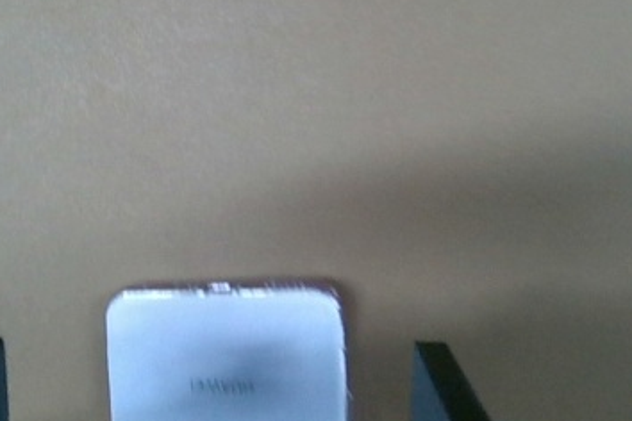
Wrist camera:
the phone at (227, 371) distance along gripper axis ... 43 millimetres
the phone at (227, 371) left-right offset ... right: 1 millimetre
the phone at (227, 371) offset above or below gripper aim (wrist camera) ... down: 26 millimetres
